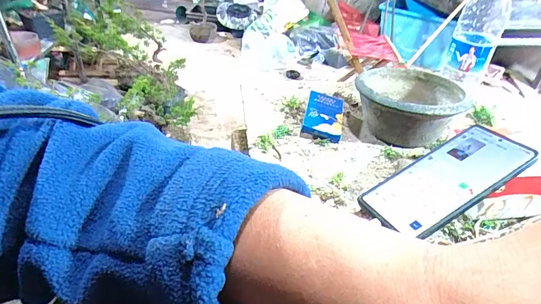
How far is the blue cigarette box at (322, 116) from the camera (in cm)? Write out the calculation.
Endpoints: (330, 96), (319, 138)
Real size ≈ 6.5 cm
Apparent size = √((330 - 319)² + (138 - 96)²) = 43 px
Focal length ≈ 360 px
Depth = focal length × real size / apparent size = 360 × 6.5 / 43 = 54.4 cm
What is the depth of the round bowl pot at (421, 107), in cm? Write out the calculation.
Endpoints: (360, 102), (474, 102)
Real size ≈ 16.3 cm
Apparent size = 474 - 360 = 114 px
Depth = focal length × real size / apparent size = 360 × 16.3 / 114 = 51.5 cm
